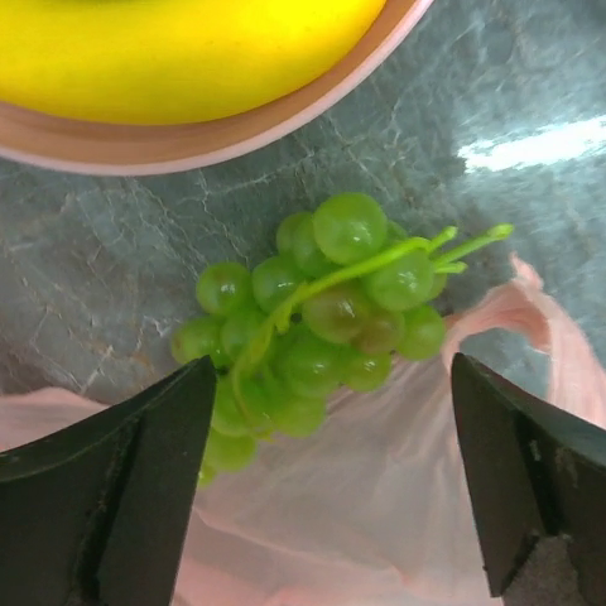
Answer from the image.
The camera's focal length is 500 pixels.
how far forward along the gripper's axis is the banana @ (116, 62) relative to the finger tips

27 mm

On which side, left or right, of the fingers is the banana @ (116, 62)?

left

